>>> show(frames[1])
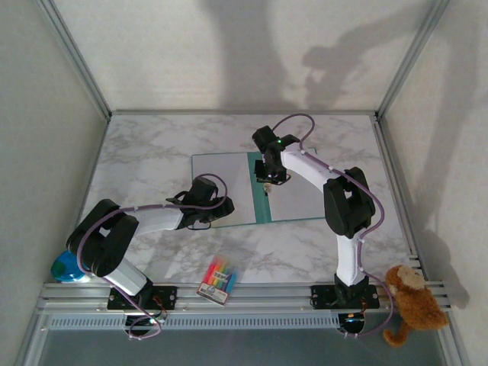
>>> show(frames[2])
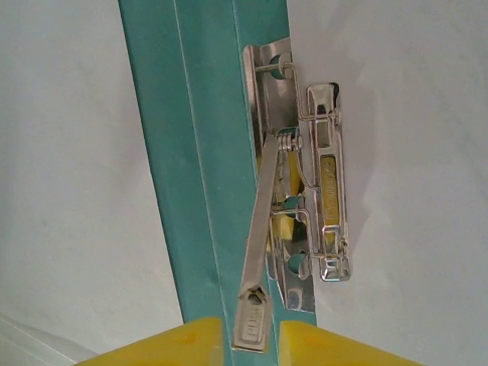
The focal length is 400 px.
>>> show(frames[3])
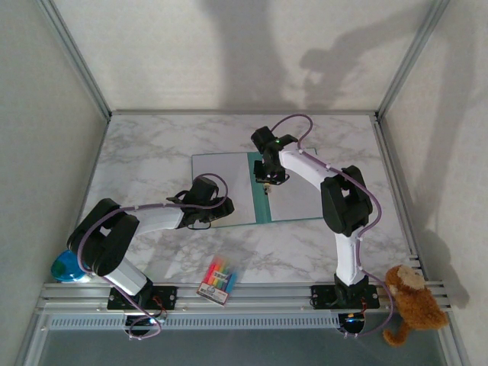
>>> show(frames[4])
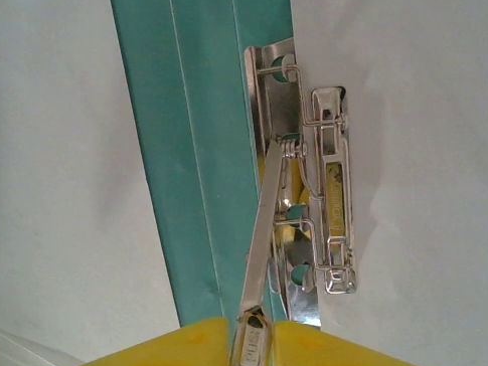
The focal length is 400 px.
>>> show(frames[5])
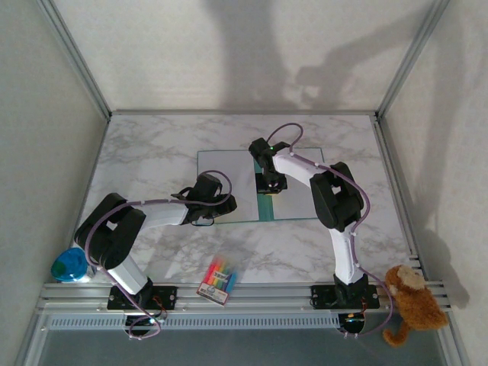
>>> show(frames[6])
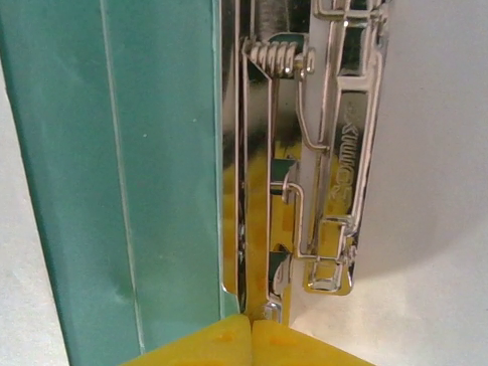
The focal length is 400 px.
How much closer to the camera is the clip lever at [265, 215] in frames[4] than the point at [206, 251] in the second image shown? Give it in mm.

40 millimetres.

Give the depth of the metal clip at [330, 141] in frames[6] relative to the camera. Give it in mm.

74 millimetres.

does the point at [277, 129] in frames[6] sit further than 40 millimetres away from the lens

Yes.

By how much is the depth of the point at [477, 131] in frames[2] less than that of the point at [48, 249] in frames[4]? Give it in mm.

30 millimetres.

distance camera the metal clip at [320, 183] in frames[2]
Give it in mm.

131 millimetres.

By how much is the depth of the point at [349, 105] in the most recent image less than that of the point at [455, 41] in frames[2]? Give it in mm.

50 millimetres.

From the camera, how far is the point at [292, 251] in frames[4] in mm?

134 millimetres.

